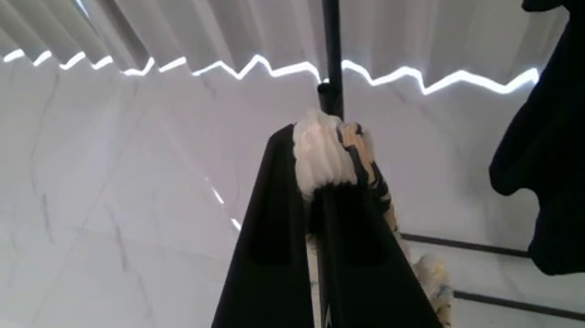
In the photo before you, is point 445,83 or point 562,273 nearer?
point 562,273

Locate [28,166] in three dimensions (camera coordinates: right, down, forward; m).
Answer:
(-1.018, 0.011, 1.514)

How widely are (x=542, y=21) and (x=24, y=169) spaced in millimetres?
1788

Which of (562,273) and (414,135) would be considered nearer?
(562,273)

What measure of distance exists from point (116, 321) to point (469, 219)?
110.1 cm

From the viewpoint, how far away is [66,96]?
5.383 feet

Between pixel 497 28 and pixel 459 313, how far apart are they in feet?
2.630

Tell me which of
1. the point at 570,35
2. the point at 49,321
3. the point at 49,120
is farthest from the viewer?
the point at 49,120

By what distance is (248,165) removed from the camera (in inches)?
54.72

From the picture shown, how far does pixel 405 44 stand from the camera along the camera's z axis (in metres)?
1.361

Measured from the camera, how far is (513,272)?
3.892 ft

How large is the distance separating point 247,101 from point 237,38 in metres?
0.230

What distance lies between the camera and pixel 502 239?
123.0 centimetres

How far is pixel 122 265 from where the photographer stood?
1.295m

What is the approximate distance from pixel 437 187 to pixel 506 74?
16.50 inches

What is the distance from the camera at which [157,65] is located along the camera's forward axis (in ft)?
5.468

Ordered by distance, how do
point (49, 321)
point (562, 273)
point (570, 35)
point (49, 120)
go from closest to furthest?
point (570, 35)
point (562, 273)
point (49, 321)
point (49, 120)

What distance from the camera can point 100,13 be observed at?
149.1 cm

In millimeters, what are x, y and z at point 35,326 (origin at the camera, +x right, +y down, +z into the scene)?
(-796, 505, 1234)

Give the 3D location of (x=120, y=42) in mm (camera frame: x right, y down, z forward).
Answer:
(-701, -496, 1610)

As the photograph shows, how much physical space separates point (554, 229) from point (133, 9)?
1420 millimetres

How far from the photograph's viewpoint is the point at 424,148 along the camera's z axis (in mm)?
1379

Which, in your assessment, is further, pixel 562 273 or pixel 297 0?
pixel 297 0
